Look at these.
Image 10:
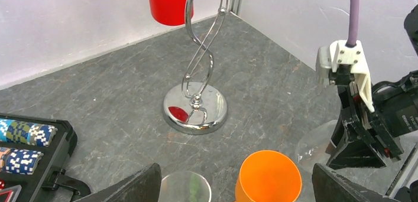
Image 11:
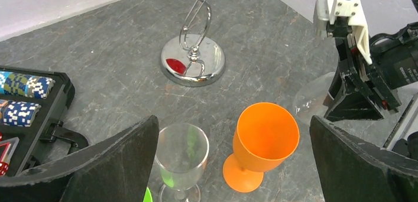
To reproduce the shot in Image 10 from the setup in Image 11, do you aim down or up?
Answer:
Up
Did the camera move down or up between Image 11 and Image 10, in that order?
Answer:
Up
